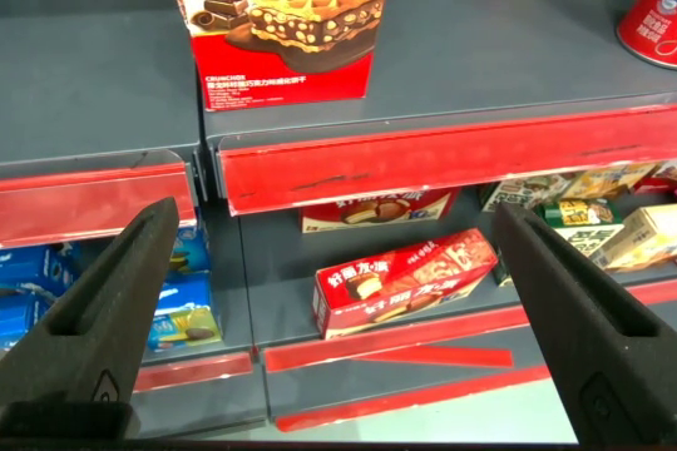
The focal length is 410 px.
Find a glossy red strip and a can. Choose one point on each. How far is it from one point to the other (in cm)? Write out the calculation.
Glossy red strip: at (292, 174), depth ≈ 22.6 cm
Can: at (666, 25), depth ≈ 24.3 cm
Gap across the image ≈ 24.3 cm
Depth gap = 24.3 - 22.6 = 1.7 cm
Distance = √(gap across the image² + depth gap²) = √(24.3² + 1.7²) = 24.4 cm
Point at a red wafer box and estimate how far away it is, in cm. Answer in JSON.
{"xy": [393, 283], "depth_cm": 48.0}
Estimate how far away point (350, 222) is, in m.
0.628
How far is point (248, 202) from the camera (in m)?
0.226
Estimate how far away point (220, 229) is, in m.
0.624
